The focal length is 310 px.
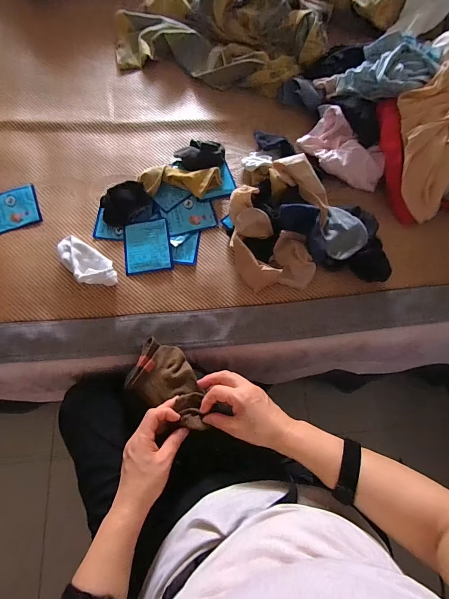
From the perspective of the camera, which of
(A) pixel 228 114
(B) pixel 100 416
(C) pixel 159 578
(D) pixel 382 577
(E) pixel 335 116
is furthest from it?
(A) pixel 228 114

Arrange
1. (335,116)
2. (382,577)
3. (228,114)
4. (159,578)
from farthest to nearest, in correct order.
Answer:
1. (228,114)
2. (335,116)
3. (159,578)
4. (382,577)

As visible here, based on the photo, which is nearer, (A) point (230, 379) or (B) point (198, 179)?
(A) point (230, 379)

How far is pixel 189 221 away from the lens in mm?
608

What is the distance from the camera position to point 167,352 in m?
0.520

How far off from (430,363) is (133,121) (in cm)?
86.1

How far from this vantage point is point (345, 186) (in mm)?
657

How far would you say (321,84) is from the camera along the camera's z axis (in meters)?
0.667

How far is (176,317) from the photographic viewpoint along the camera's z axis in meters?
0.566

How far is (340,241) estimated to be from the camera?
565 millimetres

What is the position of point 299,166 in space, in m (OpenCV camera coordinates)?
(0.137, -0.244, 0.572)

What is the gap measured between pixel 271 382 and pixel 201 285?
11.75 inches

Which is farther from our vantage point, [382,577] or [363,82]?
[363,82]

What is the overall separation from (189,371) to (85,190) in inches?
16.84

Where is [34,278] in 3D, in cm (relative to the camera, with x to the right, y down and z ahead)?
(-34.8, -3.9, 56.8)

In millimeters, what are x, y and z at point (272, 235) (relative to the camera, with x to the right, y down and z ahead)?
(88, -117, 569)

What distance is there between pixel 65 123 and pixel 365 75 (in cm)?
62.7

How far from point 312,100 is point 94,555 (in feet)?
2.868

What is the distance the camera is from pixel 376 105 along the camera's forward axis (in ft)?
1.976

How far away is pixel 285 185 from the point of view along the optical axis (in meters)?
0.588

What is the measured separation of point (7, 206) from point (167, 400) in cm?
48.7

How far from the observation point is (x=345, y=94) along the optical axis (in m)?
0.636
